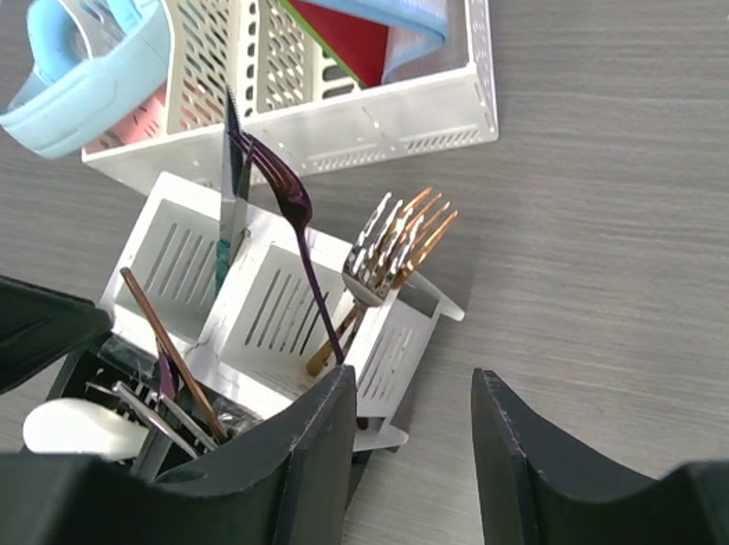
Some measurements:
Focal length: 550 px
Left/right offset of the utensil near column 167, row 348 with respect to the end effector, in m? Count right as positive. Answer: -0.137
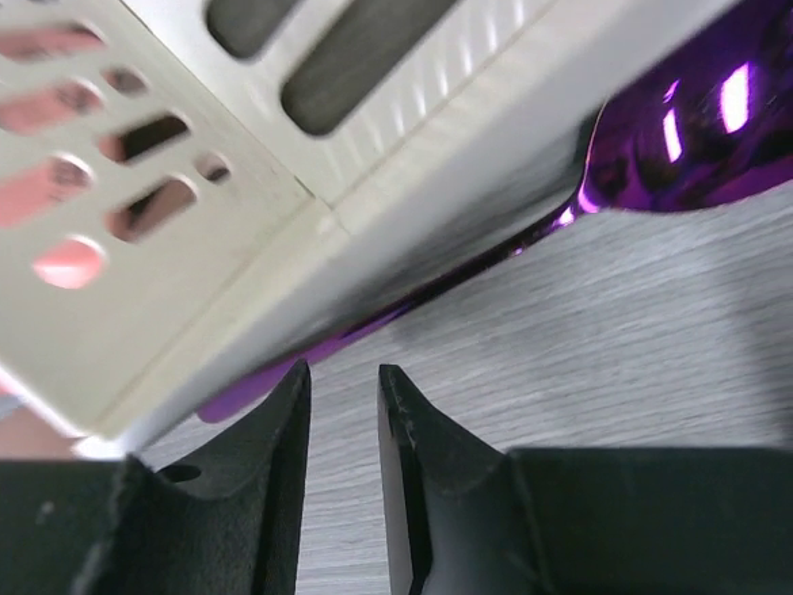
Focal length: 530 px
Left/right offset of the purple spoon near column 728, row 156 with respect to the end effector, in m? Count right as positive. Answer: 0.065
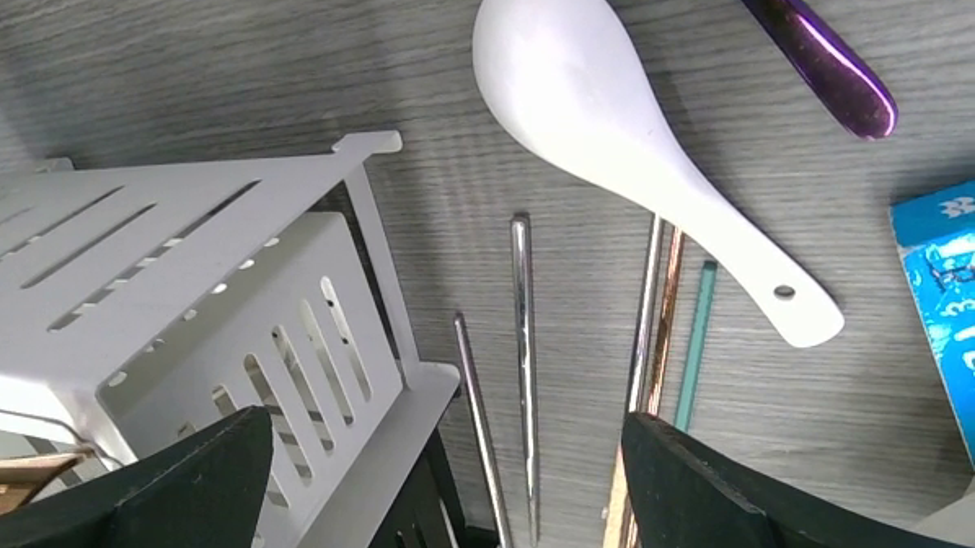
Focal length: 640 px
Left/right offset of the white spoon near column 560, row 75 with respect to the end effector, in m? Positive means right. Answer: 0.029
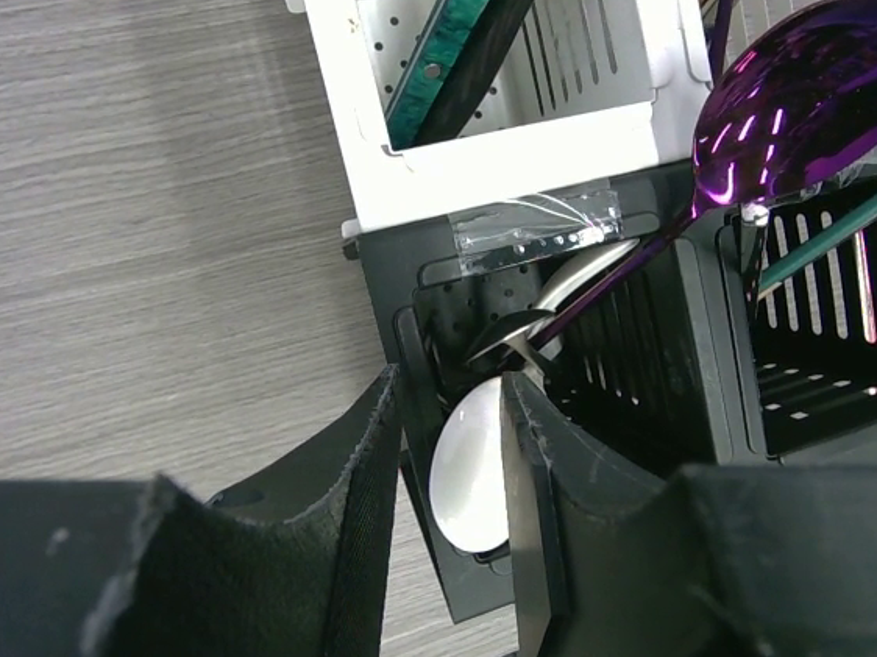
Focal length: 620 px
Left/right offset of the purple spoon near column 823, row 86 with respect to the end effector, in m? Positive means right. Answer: 0.080
